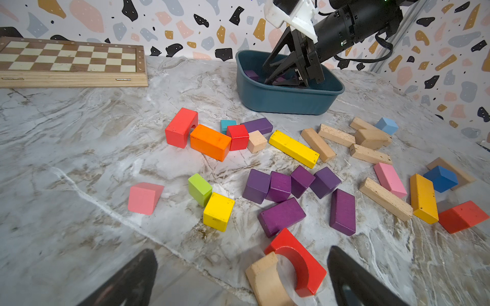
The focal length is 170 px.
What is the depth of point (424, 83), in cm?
62.0
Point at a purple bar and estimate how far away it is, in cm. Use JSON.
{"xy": [286, 214], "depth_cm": 22.5}
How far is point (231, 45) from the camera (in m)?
0.534
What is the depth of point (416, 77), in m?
0.639
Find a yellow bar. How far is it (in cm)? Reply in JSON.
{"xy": [290, 145], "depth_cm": 31.2}
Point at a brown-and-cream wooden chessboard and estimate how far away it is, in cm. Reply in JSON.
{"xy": [38, 63], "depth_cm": 29.4}
